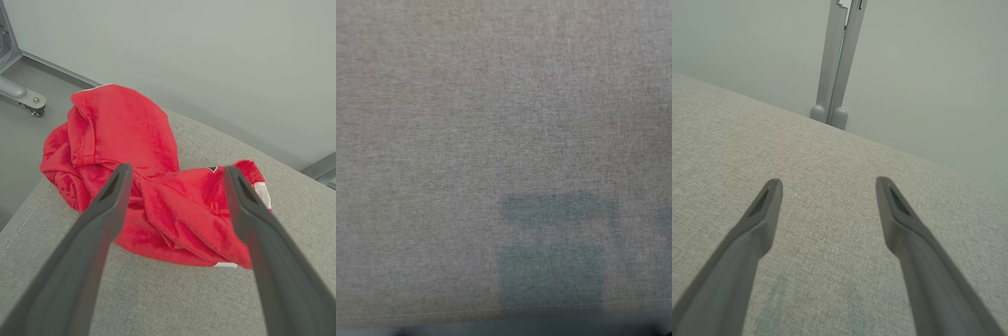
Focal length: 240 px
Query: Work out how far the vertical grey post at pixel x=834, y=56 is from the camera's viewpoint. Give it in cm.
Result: 53.4
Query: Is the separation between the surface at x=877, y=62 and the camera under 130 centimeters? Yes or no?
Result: Yes.
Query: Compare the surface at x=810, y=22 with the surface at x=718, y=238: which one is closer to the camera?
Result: surface at x=718, y=238
